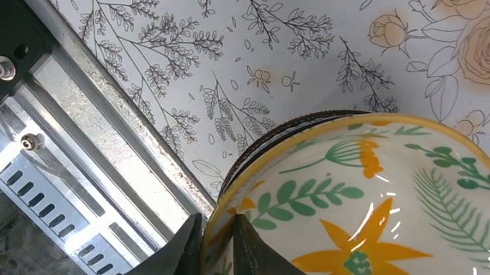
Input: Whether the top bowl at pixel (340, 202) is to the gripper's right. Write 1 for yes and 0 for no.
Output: 1
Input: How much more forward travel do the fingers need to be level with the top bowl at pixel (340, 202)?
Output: 0.017 m
